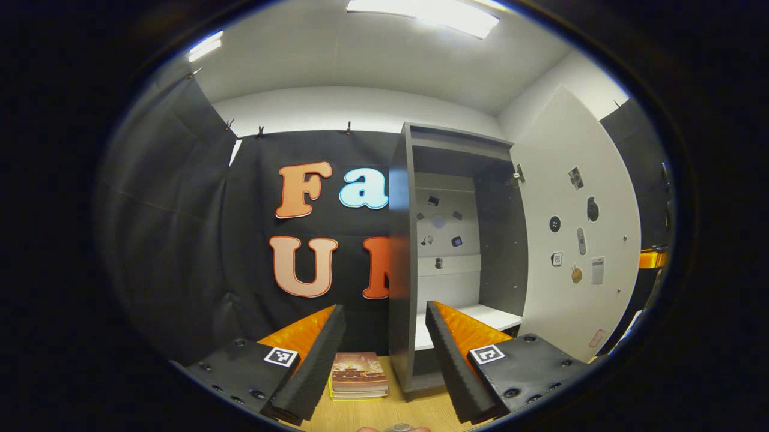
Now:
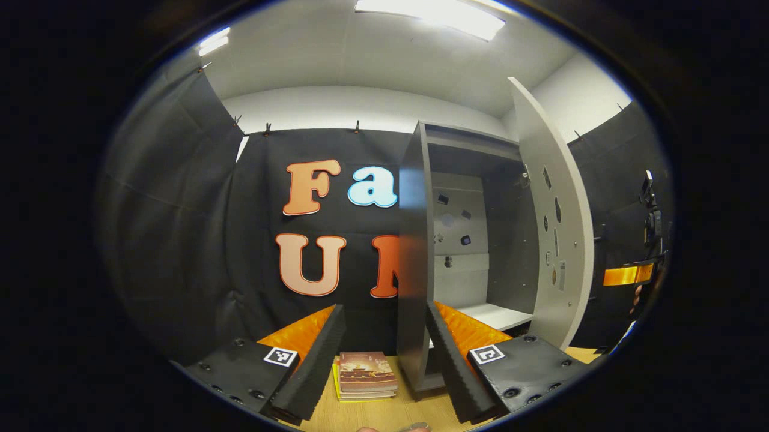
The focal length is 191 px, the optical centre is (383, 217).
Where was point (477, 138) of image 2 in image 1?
[465, 139]
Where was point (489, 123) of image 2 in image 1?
[482, 122]
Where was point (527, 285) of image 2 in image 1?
[518, 287]
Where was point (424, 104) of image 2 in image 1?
[417, 103]
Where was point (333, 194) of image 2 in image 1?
[325, 196]
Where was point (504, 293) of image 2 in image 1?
[495, 294]
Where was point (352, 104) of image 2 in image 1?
[344, 105]
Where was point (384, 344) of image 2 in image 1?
[376, 345]
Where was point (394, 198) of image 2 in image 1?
[385, 199]
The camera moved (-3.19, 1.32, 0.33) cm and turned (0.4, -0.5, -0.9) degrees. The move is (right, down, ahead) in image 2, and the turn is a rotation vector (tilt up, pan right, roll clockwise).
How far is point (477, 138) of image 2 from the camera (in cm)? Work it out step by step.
In image 1: (465, 139)
Lens distortion: too large to triangulate
Depth ≈ 49.0 cm
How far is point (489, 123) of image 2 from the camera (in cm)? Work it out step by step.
In image 1: (482, 122)
Lens distortion: too large to triangulate
Depth ≈ 174.8 cm
